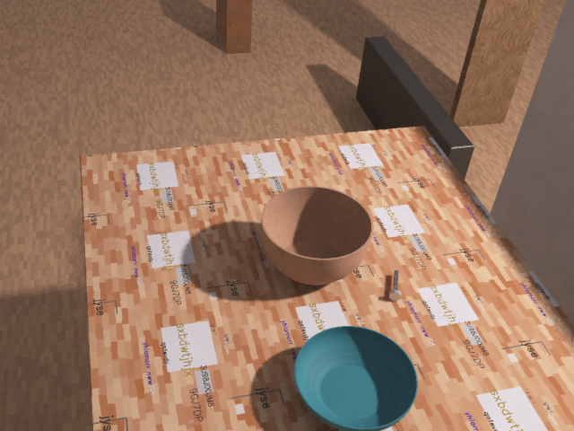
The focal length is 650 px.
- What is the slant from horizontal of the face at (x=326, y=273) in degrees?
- 81°
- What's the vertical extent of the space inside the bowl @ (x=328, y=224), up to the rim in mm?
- 88 mm
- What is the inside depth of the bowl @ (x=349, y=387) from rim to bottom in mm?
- 39 mm
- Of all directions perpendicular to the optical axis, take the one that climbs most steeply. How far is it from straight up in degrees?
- 40°
